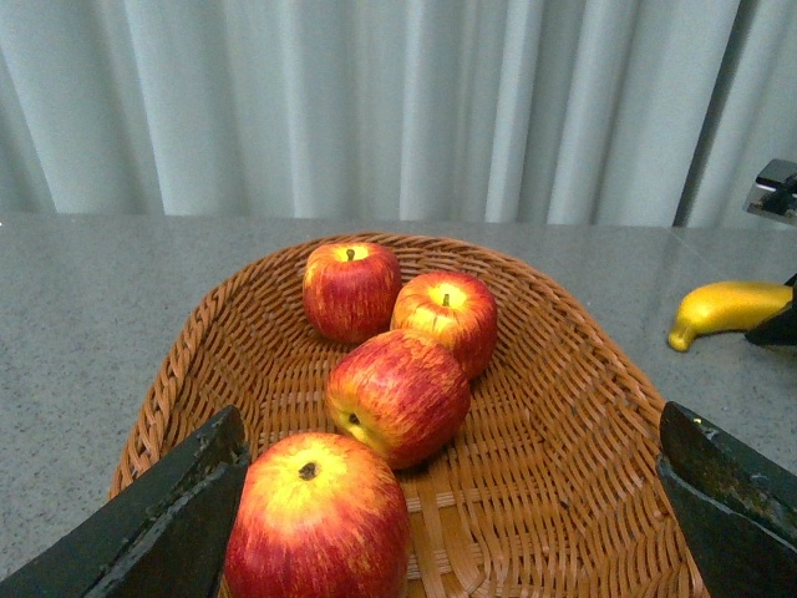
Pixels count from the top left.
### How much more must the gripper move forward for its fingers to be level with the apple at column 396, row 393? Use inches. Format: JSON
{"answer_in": 4.1}

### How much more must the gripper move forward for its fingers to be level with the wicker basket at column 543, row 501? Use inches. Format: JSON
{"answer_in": 3.5}

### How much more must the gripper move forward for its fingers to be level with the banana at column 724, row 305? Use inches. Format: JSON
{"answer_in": 10.7}

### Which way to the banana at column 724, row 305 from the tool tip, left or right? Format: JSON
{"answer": "right"}

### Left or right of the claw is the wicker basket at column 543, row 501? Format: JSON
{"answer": "right"}

